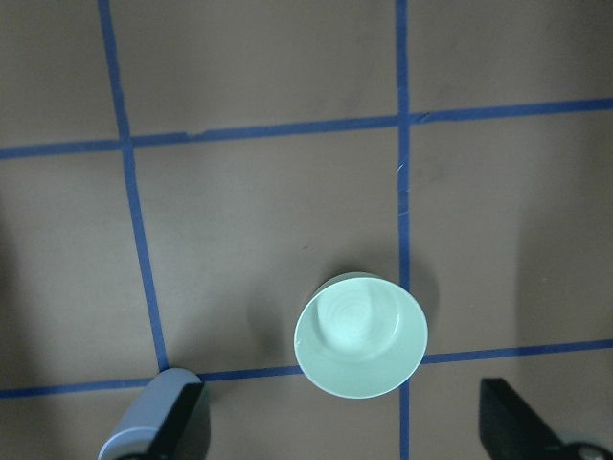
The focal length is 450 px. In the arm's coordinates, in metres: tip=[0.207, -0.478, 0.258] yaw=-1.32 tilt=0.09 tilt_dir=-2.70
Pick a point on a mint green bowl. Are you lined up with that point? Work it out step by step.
Mint green bowl: at (360, 337)
Going straight down, the gripper lands at: (316, 235)
Gap right in the image ~ 0.042 m
Gap up in the image ~ -0.106 m
Image right, in the arm's axes = (cos(yaw), sin(yaw)) = (cos(-1.32), sin(-1.32)) = (0.248, -0.969)
Image up, in the arm's axes = (-sin(yaw), cos(yaw)) = (0.969, 0.248)
Move = gap right * image right + gap up * image up = 0.042 * (0.248, -0.969) + (-0.106) * (0.969, 0.248) = (-0.092, -0.067) m
Target = tip + move = (0.207, -0.478) + (-0.092, -0.067) = (0.115, -0.545) m
Distance to move = sqrt((-0.092)**2 + (-0.067)**2) = 0.114 m
Lined up (within 0.02 m)? 0.114 >= 0.02, so no
